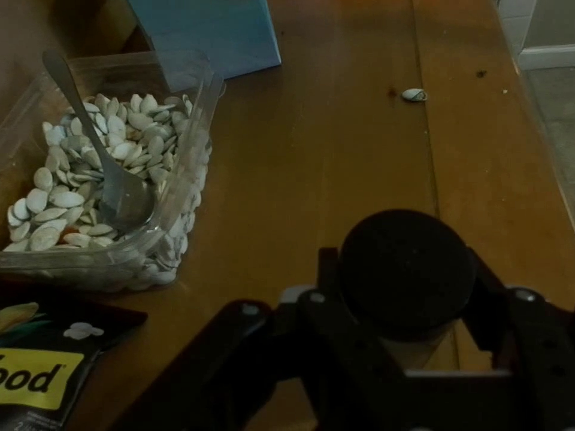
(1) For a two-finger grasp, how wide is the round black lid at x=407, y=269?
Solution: 43 mm
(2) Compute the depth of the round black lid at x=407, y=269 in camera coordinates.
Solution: 135 mm
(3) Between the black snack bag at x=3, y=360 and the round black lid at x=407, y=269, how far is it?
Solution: 205 mm
